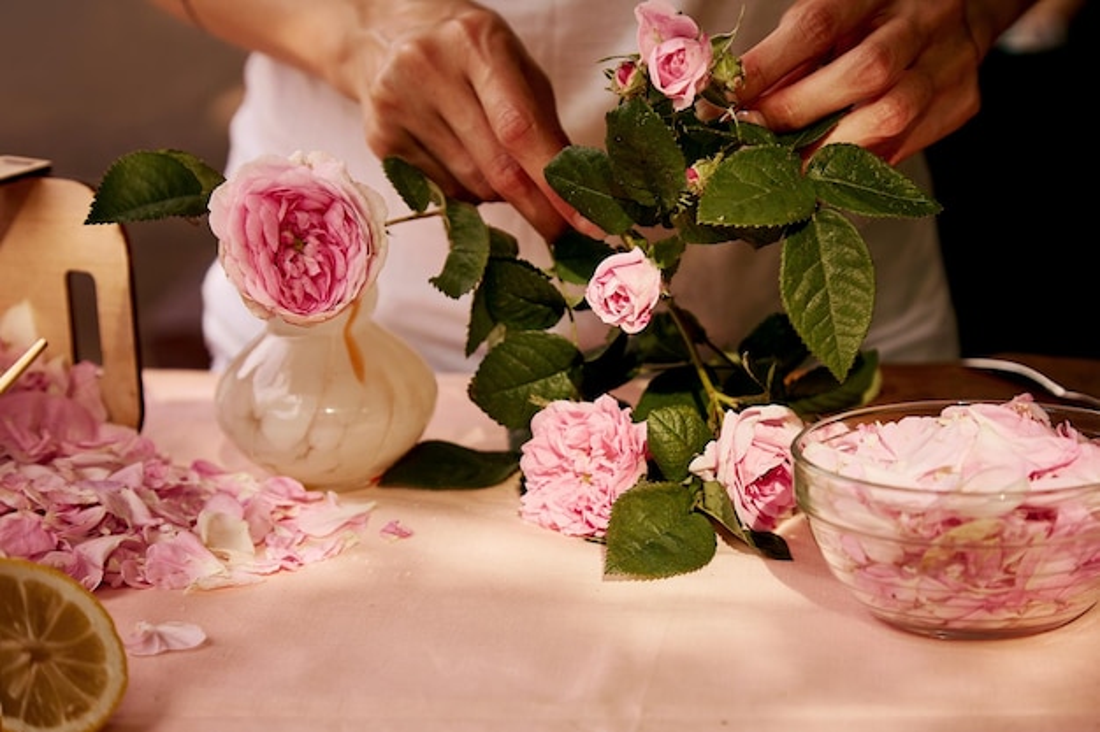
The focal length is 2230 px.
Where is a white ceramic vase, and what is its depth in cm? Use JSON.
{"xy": [327, 399], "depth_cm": 95.5}
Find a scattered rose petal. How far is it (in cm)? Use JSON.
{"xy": [164, 638], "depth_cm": 81.3}
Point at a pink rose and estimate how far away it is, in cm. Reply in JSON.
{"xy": [297, 236], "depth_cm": 89.7}
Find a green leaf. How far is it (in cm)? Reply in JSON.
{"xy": [828, 288], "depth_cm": 86.1}
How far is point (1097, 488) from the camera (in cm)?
76.9
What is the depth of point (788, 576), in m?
0.867
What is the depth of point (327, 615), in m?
0.840
